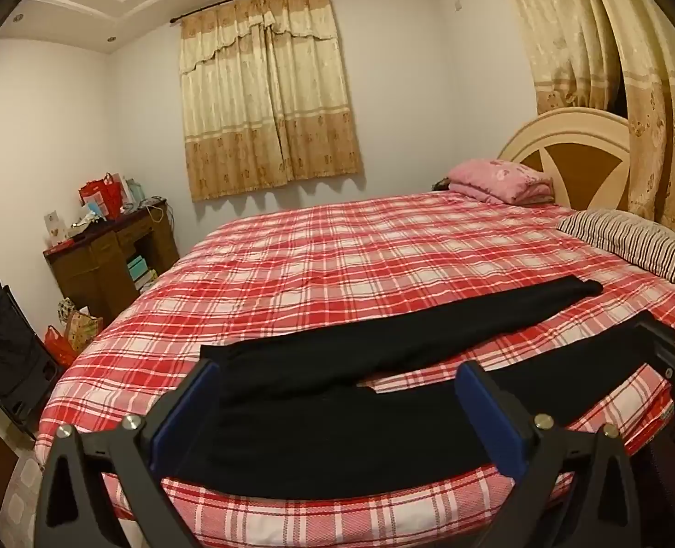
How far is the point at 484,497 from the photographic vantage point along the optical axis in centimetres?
20.5

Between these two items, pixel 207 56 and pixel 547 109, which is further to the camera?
pixel 207 56

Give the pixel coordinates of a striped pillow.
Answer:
(635, 242)

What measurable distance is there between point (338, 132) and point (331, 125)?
8.8 cm

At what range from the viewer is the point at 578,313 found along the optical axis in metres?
0.399

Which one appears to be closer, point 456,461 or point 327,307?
point 456,461

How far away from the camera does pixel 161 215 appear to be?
7.221 ft

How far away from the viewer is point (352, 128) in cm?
217.6

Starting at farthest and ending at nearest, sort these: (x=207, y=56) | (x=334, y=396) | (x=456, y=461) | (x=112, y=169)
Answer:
(x=112, y=169) → (x=207, y=56) → (x=334, y=396) → (x=456, y=461)

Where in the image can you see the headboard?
(570, 151)

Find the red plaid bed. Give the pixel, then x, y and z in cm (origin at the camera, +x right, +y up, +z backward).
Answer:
(344, 252), at (2.3, 6.8, -88.1)

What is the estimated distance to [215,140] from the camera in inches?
83.49

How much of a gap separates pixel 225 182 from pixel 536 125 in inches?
95.37

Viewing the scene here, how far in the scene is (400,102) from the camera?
83.94 inches

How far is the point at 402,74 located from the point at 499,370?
8.452 feet

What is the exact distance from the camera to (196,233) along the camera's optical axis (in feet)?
8.218

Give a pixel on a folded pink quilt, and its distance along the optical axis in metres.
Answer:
(501,181), 1.198 metres

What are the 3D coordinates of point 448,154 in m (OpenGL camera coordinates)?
(1.030, 1.112, -2.319)

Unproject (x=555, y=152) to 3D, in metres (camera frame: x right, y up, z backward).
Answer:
(1.198, 0.681, -1.101)

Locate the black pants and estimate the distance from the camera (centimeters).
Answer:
(326,432), 31.1 centimeters

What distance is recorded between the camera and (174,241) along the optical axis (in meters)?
2.427

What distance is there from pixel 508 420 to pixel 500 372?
13.53 inches
